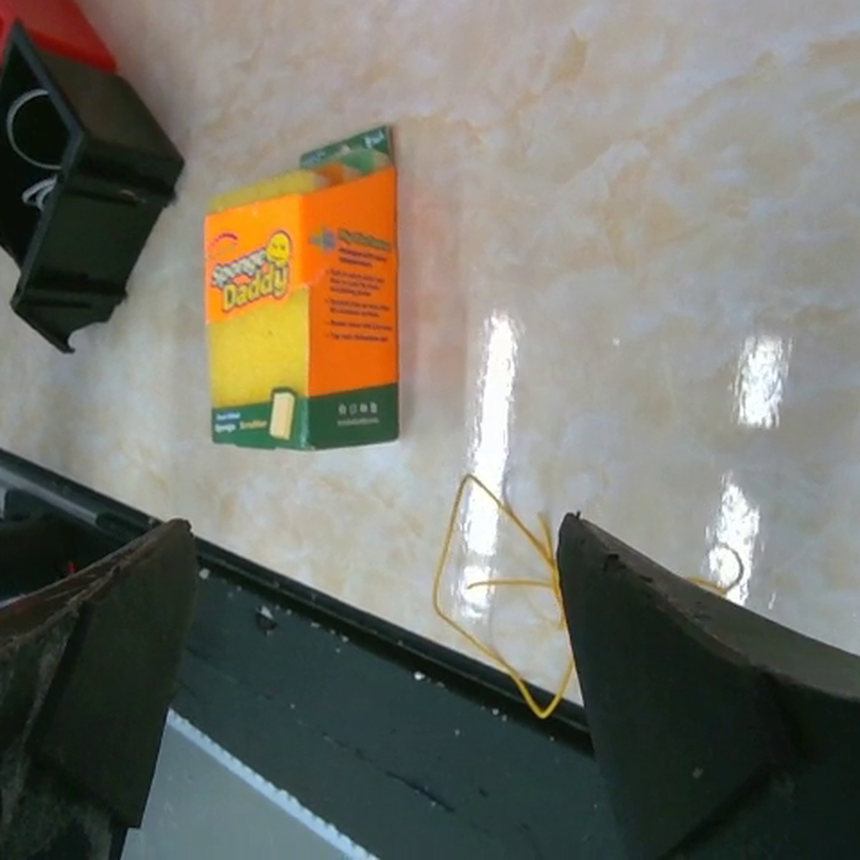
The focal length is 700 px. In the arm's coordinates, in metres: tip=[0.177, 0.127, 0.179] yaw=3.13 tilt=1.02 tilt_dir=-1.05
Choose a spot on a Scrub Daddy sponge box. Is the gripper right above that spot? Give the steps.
Scrub Daddy sponge box: at (301, 260)
Spot straight below the gripper: (653, 470)
Error right in the image ≈ -0.133 m
Error up in the image ≈ 0.088 m
Image right, in the arm's axes = (cos(yaw), sin(yaw)) = (cos(3.13), sin(3.13)) = (-1.000, 0.012)
Image up, in the arm's axes = (-sin(yaw), cos(yaw)) = (-0.012, -1.000)
Move = error right × image right + error up × image up = -0.133 × (-1.000, 0.012) + 0.088 × (-0.012, -1.000) = (0.132, -0.090) m
Target = tip + move = (0.177, 0.127) + (0.132, -0.090) = (0.309, 0.037) m
Length of the move = √(0.132² + (-0.090)²) = 0.160 m
Lined up (within 0.02 m)? 0.160 ≥ 0.02, so no
